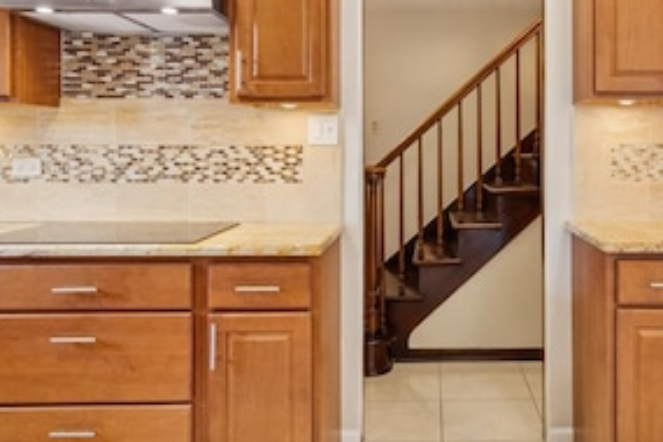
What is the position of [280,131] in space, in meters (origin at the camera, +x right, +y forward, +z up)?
(-0.21, 3.14, 0.38)

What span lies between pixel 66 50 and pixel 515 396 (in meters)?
2.71

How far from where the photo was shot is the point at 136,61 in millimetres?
3137

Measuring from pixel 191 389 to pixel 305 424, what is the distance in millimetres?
388

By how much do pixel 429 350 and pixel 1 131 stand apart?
286 cm

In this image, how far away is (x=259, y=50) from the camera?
9.03ft

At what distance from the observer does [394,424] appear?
3.52 metres

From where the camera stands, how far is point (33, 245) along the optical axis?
2.55m

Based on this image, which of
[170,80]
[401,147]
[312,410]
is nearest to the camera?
[312,410]

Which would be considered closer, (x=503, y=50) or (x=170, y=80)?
(x=170, y=80)

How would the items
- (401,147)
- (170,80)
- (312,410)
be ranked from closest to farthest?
(312,410), (170,80), (401,147)

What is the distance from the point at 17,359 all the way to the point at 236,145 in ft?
3.76

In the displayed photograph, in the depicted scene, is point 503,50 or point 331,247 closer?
point 331,247

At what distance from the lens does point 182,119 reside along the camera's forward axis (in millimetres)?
3156

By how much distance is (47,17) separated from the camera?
9.26 feet

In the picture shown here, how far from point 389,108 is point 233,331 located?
134 inches

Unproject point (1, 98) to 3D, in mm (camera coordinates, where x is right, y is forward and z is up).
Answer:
(-1197, 2830, 454)

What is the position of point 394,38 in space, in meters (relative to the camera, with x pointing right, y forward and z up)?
(0.48, 5.57, 1.39)

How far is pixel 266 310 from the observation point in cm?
251

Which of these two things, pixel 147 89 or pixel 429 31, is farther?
pixel 429 31

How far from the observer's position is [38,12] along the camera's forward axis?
2.66 m

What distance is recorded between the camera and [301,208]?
316cm

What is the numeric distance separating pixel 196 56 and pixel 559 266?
1747 millimetres
